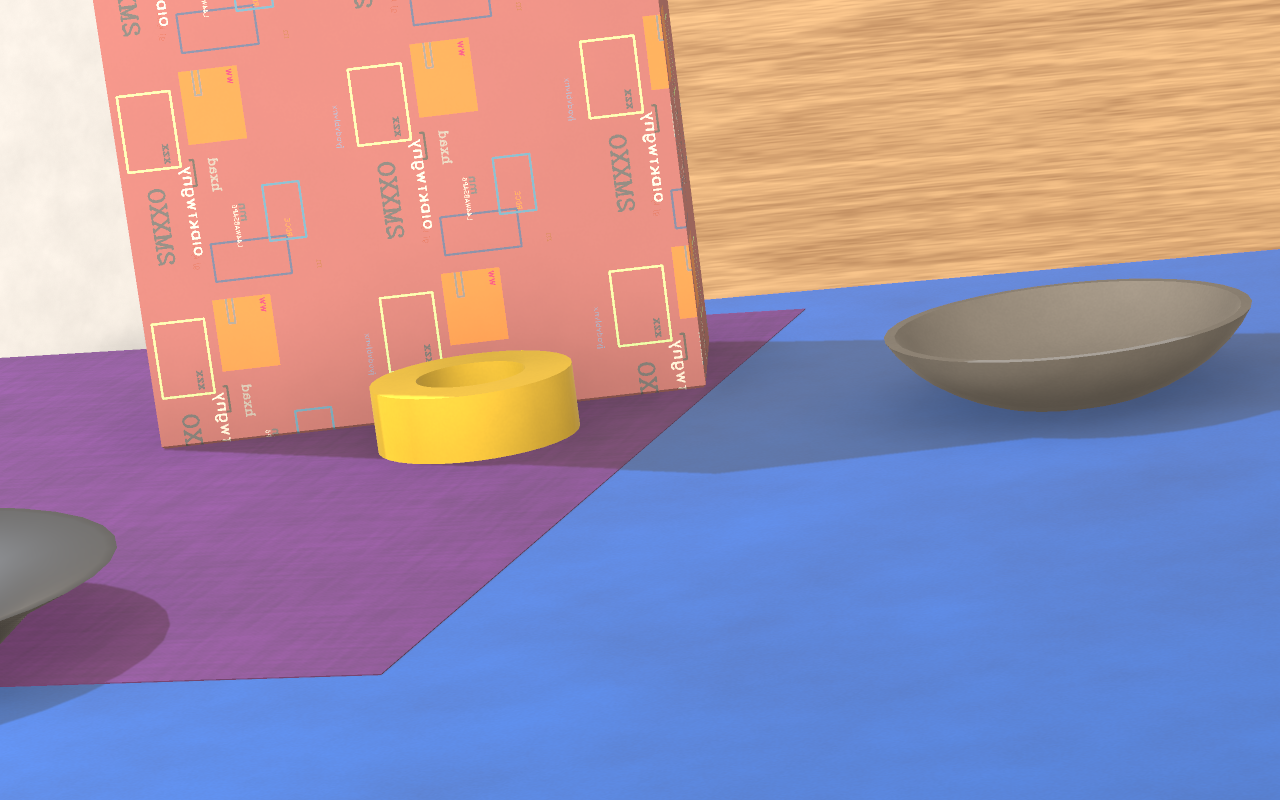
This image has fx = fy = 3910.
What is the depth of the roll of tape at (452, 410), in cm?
111.7
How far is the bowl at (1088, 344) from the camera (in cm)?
106.5
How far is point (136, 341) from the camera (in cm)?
507.7
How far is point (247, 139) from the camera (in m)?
1.150
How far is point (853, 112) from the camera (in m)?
2.730
